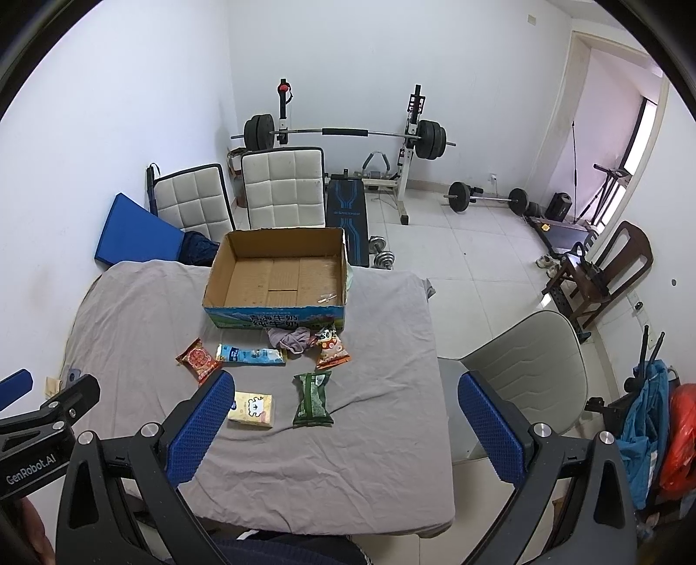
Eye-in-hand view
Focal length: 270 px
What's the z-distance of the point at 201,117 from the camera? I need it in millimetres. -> 1102 millimetres
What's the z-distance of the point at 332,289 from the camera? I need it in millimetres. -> 630 millimetres
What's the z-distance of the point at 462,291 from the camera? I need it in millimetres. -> 1507 millimetres
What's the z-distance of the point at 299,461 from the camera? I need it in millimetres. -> 406 millimetres
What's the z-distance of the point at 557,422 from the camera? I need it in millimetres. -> 414 millimetres
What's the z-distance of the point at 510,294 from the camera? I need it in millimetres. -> 1525 millimetres
